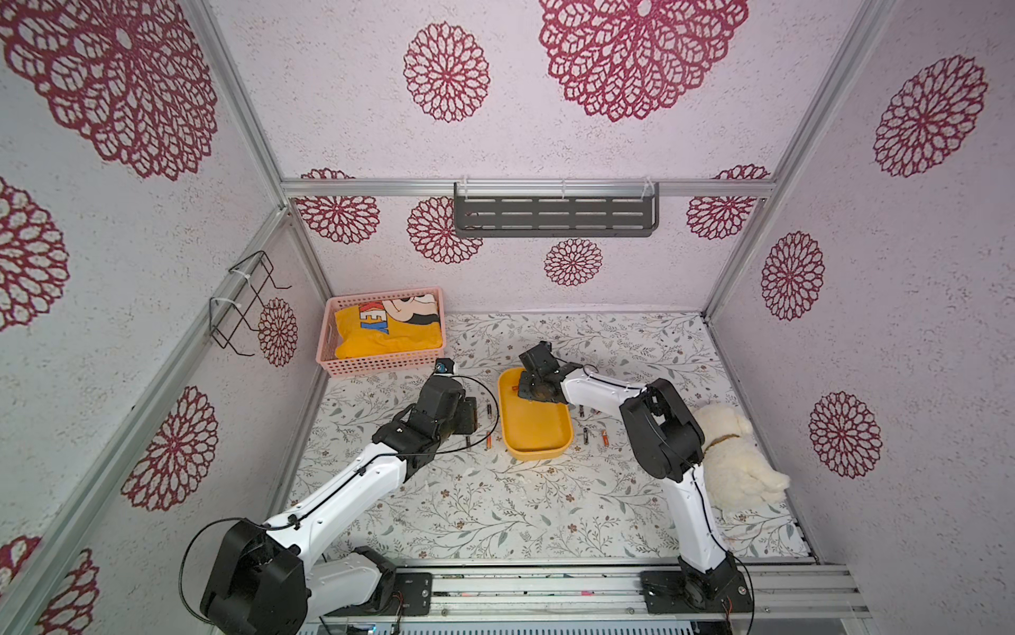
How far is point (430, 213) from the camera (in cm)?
102.4
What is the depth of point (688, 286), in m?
1.220
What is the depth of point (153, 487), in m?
0.627
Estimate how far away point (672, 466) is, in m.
0.579
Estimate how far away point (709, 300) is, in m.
1.240
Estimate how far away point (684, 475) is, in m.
0.596
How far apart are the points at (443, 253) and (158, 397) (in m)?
0.719
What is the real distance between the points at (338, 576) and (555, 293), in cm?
93.3
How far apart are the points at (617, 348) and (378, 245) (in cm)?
74.2
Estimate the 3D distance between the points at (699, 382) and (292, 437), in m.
1.094
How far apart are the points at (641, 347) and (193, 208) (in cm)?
109.2
